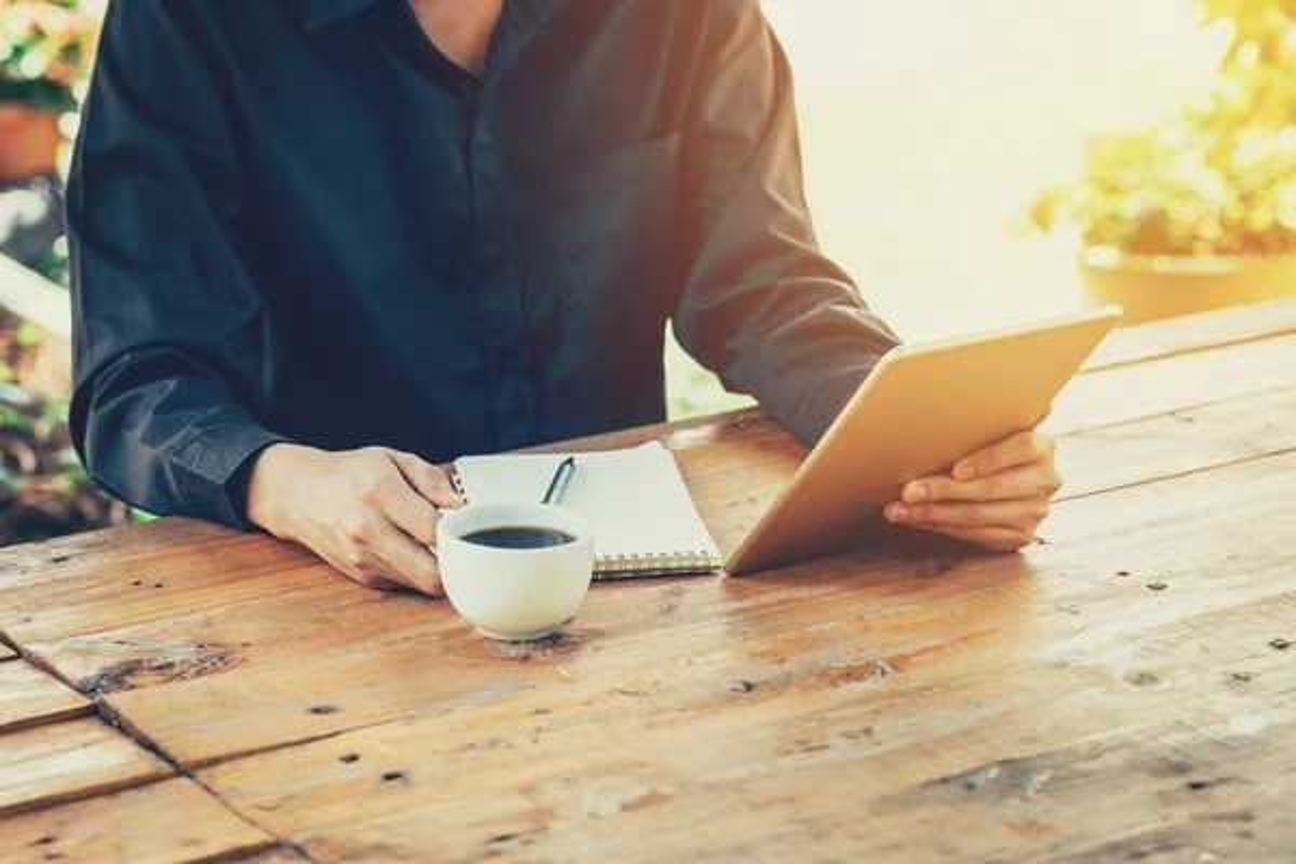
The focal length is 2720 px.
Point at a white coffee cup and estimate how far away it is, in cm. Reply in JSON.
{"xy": [515, 571], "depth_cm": 144.2}
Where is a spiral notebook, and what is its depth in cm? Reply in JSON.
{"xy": [610, 504], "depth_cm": 165.9}
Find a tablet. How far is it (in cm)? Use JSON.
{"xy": [919, 428], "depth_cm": 154.5}
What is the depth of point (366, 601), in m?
1.53
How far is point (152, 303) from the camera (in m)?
1.73
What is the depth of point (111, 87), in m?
1.78
